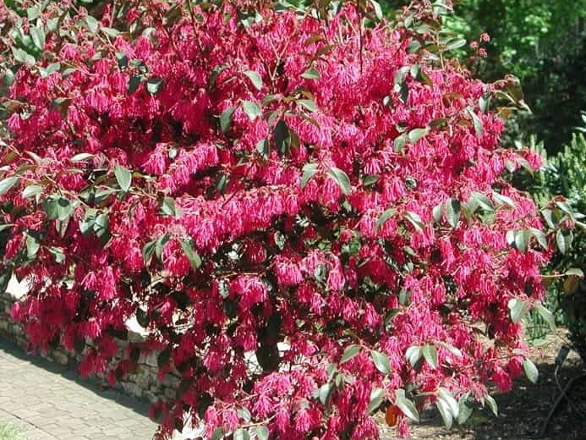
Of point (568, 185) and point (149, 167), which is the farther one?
point (568, 185)

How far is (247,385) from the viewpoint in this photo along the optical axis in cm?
356

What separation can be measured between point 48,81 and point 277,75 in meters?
1.04

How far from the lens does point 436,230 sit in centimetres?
349

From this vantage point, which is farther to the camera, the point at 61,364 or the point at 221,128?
the point at 61,364

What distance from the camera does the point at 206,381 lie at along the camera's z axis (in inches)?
142

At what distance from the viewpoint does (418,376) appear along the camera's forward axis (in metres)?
3.23

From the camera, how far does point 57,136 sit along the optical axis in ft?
12.3

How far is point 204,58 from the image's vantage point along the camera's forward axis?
11.5 feet

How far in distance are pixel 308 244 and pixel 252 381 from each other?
2.09 ft

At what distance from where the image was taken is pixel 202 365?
3.68 meters

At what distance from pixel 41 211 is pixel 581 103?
10.3m

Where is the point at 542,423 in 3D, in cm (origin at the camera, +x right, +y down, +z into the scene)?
(169, 138, 559)

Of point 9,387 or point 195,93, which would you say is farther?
point 9,387

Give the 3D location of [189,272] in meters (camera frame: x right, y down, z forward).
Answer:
(-0.43, 0.22, 3.43)

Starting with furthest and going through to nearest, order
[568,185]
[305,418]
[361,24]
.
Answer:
1. [568,185]
2. [361,24]
3. [305,418]

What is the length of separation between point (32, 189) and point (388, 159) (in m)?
1.39

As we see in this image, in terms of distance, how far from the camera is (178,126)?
147 inches

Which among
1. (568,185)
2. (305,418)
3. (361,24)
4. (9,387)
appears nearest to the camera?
(305,418)

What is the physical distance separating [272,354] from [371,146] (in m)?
0.97

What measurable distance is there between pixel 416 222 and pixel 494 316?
0.84 meters

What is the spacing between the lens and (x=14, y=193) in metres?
3.55

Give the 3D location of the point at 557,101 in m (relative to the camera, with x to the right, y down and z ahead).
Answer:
(4.03, -1.81, 12.61)
